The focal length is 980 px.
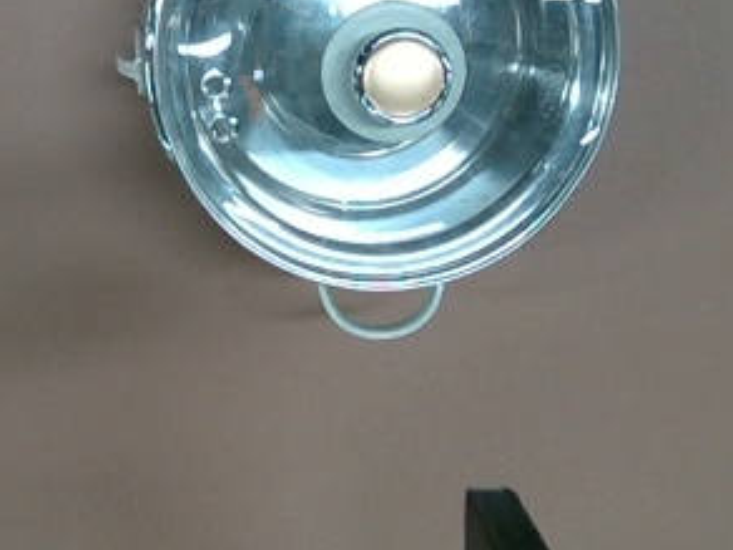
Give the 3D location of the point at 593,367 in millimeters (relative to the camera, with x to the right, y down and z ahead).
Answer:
(154, 62, 706)

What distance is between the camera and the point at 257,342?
67.0cm

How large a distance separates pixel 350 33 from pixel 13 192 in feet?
0.933

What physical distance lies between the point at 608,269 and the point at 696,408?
122 millimetres

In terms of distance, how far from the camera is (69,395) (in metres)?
0.664

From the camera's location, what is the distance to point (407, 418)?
0.700 meters

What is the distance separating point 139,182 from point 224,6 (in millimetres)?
153

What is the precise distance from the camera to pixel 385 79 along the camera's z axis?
444mm

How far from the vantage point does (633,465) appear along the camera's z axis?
2.404ft

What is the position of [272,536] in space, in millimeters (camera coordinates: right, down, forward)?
(-69, 184, 715)

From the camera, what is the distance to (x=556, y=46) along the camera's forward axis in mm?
531

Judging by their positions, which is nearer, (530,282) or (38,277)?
(38,277)

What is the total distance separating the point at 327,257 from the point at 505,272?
188 millimetres

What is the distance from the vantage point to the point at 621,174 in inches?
26.22

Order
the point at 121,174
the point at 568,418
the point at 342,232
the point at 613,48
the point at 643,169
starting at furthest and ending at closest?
the point at 568,418 → the point at 643,169 → the point at 121,174 → the point at 342,232 → the point at 613,48

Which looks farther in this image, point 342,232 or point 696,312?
point 696,312

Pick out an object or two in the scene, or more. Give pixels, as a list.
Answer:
- glass lid [385,81]

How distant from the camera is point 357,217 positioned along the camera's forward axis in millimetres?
564
